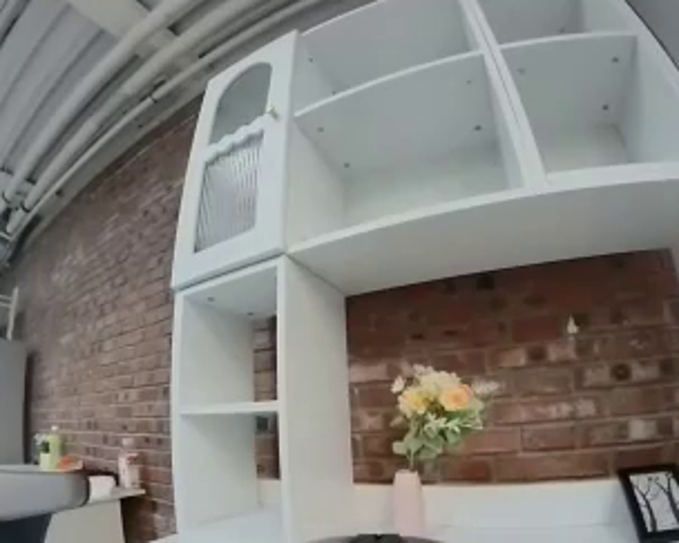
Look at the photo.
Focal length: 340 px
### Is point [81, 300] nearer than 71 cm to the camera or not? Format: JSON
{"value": false}

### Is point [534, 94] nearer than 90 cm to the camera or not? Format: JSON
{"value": true}

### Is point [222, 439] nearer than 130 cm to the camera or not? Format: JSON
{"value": true}

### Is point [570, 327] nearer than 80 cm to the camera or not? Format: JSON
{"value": true}

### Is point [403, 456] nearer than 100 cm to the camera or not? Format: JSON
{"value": true}

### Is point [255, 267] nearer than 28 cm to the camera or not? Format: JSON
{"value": false}

